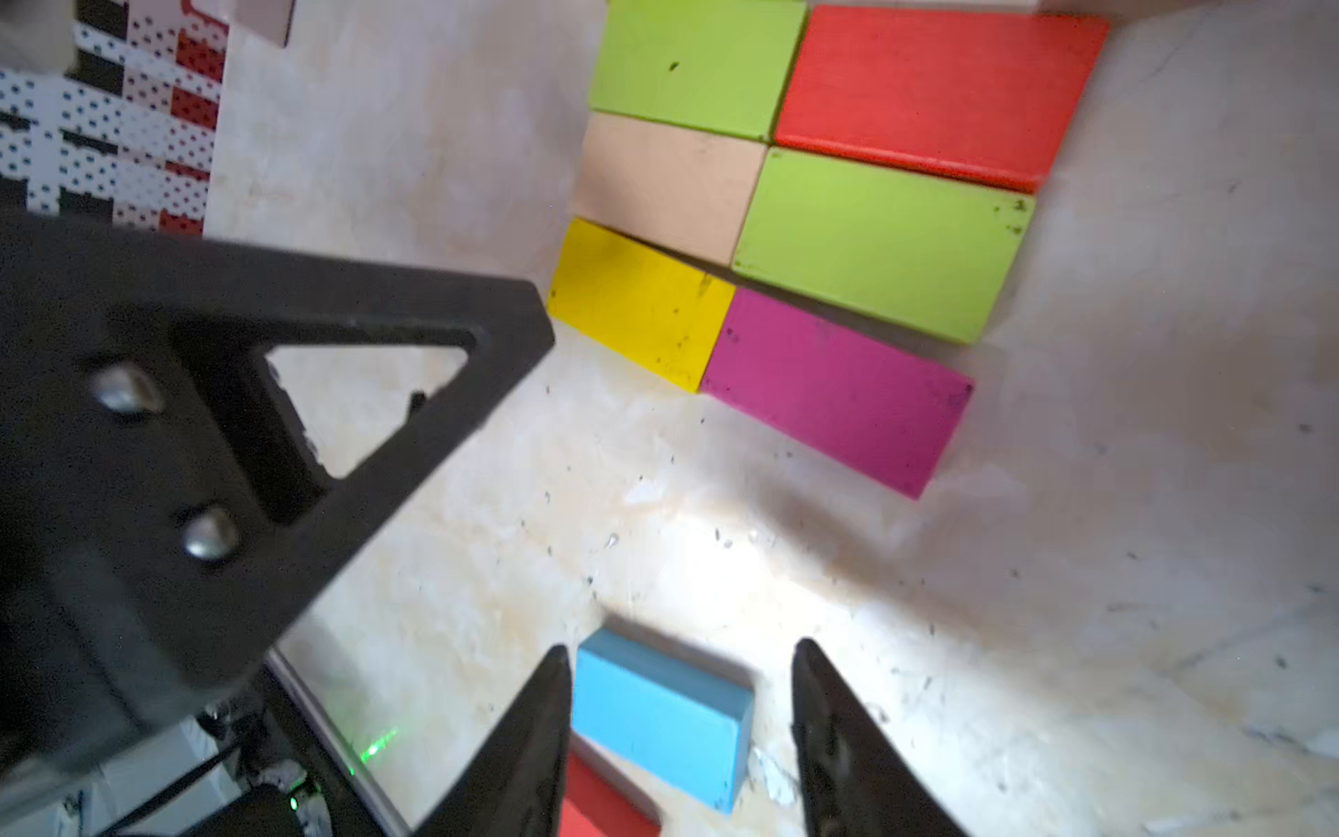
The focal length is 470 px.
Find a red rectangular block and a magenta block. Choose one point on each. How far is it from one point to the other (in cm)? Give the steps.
Red rectangular block: at (946, 94), depth ≈ 10.1 cm
Magenta block: at (858, 399), depth ≈ 11.2 cm
Gap in the image plane ≈ 6.2 cm
Depth gap = 11.2 - 10.1 = 1.1 cm
Total distance = √(gap in the image plane² + depth gap²) = √(6.2² + 1.1²) = 6.3 cm
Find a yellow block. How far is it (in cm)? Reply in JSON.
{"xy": [625, 294], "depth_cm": 13.9}
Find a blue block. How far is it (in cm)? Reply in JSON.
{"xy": [671, 716], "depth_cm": 14.2}
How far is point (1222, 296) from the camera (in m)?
0.09
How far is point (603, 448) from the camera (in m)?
0.16
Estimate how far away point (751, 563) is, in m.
0.14
